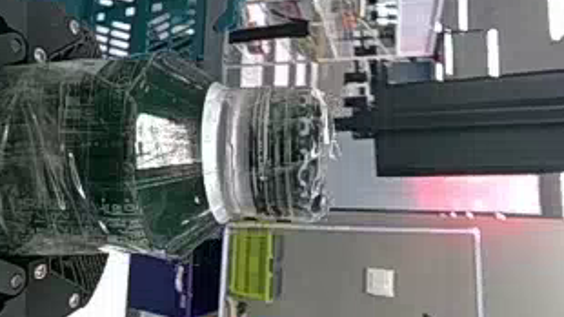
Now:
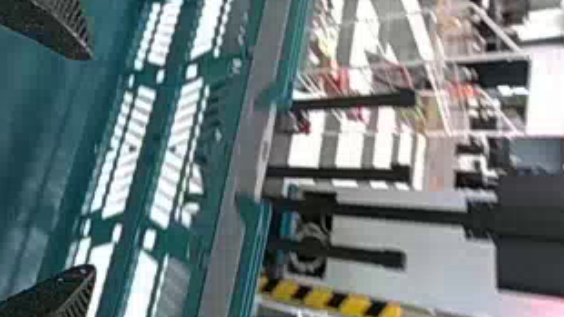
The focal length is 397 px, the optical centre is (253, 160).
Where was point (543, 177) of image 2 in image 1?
[405, 86]
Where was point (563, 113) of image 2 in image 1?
[421, 37]
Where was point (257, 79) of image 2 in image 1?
[213, 8]
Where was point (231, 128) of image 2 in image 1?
[199, 43]
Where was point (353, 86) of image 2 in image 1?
[253, 19]
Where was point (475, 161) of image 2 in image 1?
[360, 87]
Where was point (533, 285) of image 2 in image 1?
[401, 167]
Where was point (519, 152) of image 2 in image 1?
[395, 77]
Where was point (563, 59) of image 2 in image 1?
out of view
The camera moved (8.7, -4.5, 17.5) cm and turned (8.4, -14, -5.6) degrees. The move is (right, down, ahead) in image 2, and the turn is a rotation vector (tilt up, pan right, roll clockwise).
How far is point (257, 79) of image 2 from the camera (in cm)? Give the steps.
Match in image 1: (213, 8)
Lens distortion: small
With the camera's turn undone = (213, 8) rotated by (-8.4, 14, 5.6) degrees = (322, 72)
Parallax in x = 322 - 257 = 65 px
Pixels from centre = 322 - 253 = 69 px
Depth = (focal length · move right - pixels from centre · move ahead) / parallax = (397 · 8.7 - 69 · 17.5) / 65 = (3453.9 - 1207.5) / 65 = 2246.4 / 65 = 34.6 cm
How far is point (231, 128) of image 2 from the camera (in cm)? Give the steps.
Match in image 1: (199, 43)
Lens distortion: small
With the camera's turn undone = (199, 43) rotated by (-8.4, 14, 5.6) degrees = (305, 104)
Parallax in x = 305 - 231 = 74 px
Pixels from centre = 305 - 253 = 52 px
Depth = (focal length · move right - pixels from centre · move ahead) / parallax = (397 · 8.7 - 52 · 17.5) / 74 = (3453.9 - 910) / 74 = 2543.9 / 74 = 34.4 cm
